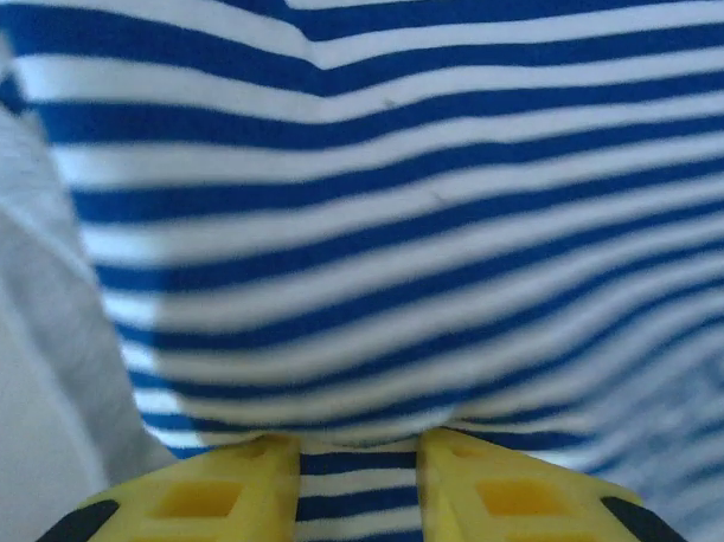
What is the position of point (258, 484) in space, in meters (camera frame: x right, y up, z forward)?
(-0.015, -0.031, 0.067)

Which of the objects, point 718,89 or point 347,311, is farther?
point 718,89

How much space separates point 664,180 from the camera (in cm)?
10.6

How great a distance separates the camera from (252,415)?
8.3 cm

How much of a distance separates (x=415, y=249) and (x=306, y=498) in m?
0.055

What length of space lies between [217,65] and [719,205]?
114 mm

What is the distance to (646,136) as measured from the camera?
105mm

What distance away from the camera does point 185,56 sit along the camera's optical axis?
0.232 feet

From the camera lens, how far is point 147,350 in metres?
0.076

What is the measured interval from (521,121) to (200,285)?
7.1cm

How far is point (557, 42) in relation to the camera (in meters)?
0.098

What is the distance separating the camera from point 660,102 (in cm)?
10.5

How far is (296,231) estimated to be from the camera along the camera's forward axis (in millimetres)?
80

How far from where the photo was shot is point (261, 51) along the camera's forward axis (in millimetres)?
78

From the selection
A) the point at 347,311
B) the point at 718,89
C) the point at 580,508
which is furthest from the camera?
the point at 718,89

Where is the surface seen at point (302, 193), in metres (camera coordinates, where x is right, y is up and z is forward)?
(-0.010, 0.014, 0.081)

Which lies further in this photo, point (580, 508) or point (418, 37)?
point (418, 37)

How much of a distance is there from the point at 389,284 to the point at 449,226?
0.65 inches

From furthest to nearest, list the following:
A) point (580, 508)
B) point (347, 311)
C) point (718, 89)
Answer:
point (718, 89)
point (347, 311)
point (580, 508)

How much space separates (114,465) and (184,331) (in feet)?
0.130

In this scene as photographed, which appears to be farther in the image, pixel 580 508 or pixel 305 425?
pixel 305 425

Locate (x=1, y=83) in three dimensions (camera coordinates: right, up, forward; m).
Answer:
(-0.060, 0.031, 0.076)

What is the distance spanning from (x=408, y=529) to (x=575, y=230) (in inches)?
2.89
